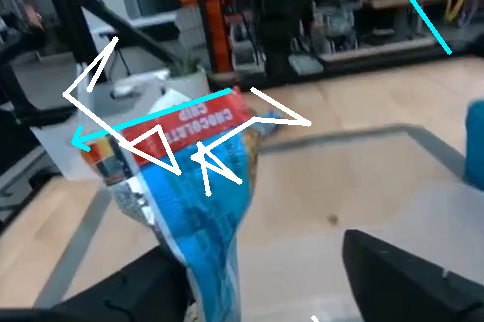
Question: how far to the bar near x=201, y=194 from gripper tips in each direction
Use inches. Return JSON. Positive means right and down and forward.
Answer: {"right_in": -0.8, "down_in": -1.0, "forward_in": -0.8}

